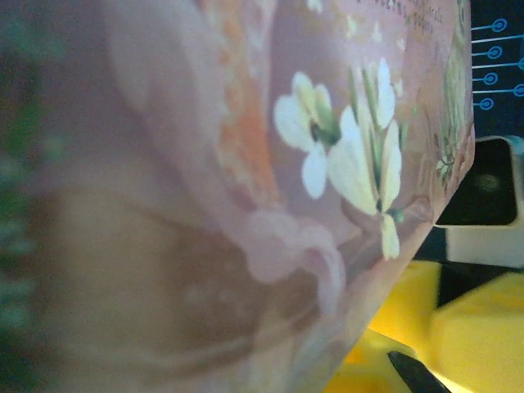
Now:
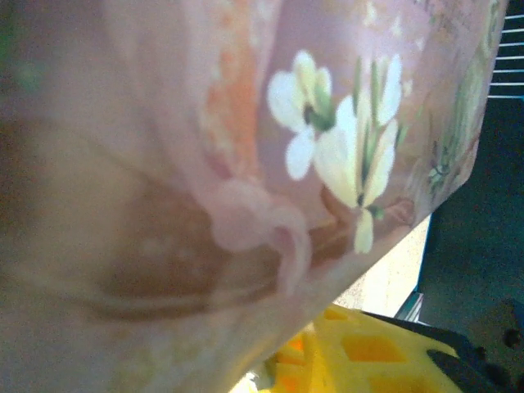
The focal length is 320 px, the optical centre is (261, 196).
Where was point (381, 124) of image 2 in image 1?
on the gripper
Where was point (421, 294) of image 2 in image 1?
hidden
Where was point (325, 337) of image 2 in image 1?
moved
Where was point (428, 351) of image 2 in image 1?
on the gripper
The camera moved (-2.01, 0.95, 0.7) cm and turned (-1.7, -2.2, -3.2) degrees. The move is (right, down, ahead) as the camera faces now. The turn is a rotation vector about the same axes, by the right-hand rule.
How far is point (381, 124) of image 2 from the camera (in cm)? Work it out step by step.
Same point in image 1: it moves with the camera, so can't triangulate
Depth by eye: about 6.5 cm
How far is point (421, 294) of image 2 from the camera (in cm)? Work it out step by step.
Same point in image 1: hidden, so can't triangulate
Depth by eye: about 61.2 cm
